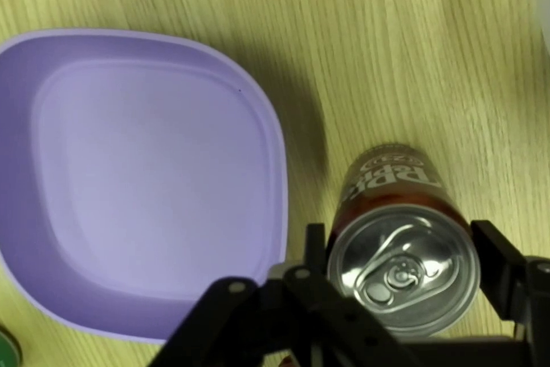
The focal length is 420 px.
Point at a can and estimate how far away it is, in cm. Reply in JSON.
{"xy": [403, 255], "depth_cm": 14.9}
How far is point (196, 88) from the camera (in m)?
0.239
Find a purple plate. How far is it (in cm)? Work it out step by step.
Position in the image: (127, 137)
Endpoints: (128, 31), (128, 339)
Apparent span = 339 − 31 = 308 px
Real span ≈ 18.5 cm
Distance = focal length × real span ÷ apparent span = 420 × 18.5 ÷ 308 = 25.2 cm
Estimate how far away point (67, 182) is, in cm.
26.9
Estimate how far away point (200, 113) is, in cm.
24.3
